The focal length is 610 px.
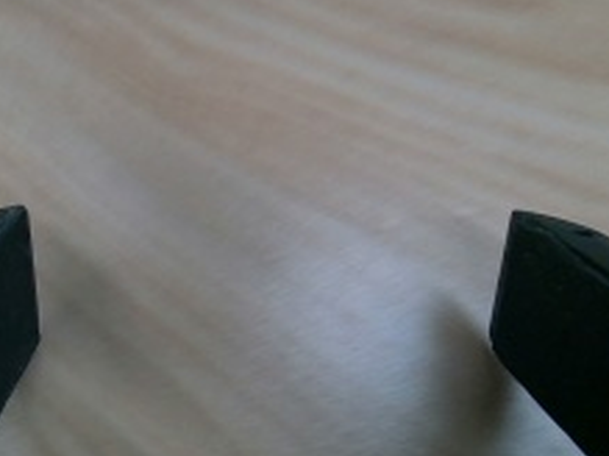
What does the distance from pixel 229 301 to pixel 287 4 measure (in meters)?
0.075

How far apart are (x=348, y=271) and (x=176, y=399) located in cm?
3.8

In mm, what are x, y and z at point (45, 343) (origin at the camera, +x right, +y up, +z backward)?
(-44, -20, -97)

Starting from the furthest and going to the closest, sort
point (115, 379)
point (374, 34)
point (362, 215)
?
1. point (374, 34)
2. point (362, 215)
3. point (115, 379)

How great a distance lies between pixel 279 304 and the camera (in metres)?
0.107

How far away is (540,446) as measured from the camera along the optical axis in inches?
4.04

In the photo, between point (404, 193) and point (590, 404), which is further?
point (404, 193)

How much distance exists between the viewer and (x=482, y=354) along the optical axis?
10.8 centimetres

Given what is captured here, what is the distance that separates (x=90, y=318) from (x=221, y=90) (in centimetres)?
5.6

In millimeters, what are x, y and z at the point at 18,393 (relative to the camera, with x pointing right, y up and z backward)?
(-47, -27, -93)

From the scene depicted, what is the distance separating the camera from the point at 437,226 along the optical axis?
0.390 ft

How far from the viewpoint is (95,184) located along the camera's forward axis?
11.3 cm

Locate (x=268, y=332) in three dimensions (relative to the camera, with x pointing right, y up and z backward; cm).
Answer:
(-0.6, -1.8, -10.4)

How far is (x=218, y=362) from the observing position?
0.329 feet

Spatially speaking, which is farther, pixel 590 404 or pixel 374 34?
pixel 374 34

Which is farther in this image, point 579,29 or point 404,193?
point 579,29

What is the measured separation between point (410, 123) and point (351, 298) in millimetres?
42

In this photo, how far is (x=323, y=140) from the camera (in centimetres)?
12.5

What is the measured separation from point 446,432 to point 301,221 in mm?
44

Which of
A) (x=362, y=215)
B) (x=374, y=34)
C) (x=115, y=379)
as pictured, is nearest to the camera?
(x=115, y=379)

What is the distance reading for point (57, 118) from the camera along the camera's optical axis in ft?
0.389

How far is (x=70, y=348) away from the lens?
97mm

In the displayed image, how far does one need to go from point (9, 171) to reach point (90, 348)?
0.040 metres
